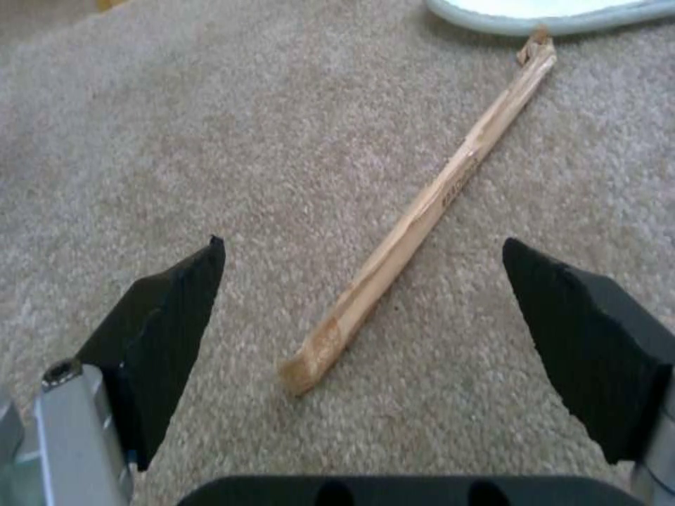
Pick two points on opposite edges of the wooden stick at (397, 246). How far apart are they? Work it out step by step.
Physical size ≈ 24.4 cm
Endpoints: (287, 390), (553, 43)
Apparent size = √((553 − 287)² + (390 − 43)²) = 437 px
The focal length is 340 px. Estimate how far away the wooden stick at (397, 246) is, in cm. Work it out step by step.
Depth = focal length × physical size / apparent size = 340 × 24.4 / 437 = 19.0 cm
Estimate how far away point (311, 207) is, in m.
0.211
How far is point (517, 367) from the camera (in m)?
0.142
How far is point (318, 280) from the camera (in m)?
0.181
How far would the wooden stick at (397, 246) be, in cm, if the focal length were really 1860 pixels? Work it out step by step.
Depth = focal length × physical size / apparent size = 1860 × 24.4 / 437 = 103.9 cm
